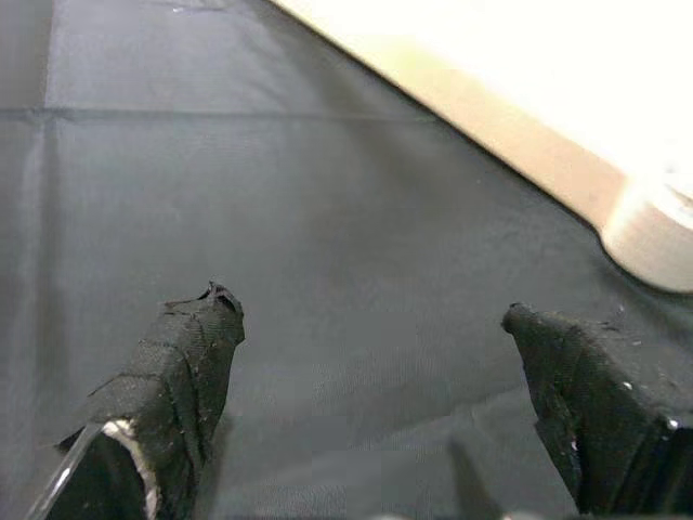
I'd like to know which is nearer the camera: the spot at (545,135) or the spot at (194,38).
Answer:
Closer: the spot at (545,135)
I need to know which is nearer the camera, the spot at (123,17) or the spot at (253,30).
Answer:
The spot at (123,17), I think.
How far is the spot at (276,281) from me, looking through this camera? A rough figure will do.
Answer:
Somewhere near 0.17 meters.
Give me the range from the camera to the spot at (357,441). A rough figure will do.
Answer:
0.13 meters or so.
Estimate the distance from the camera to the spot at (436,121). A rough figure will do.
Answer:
Roughly 0.31 meters.
